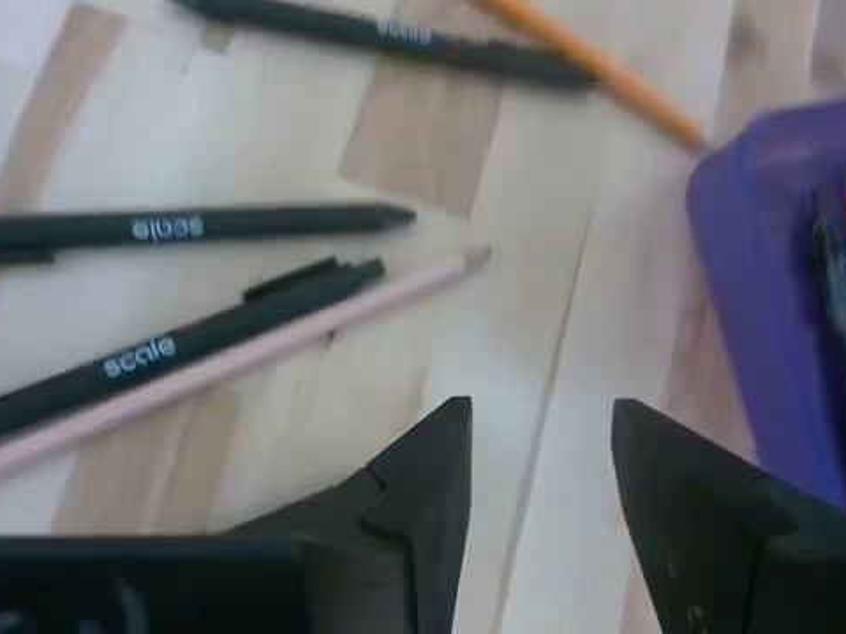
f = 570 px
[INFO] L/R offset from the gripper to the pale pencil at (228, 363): 9 cm left
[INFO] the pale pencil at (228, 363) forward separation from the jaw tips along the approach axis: 6 cm
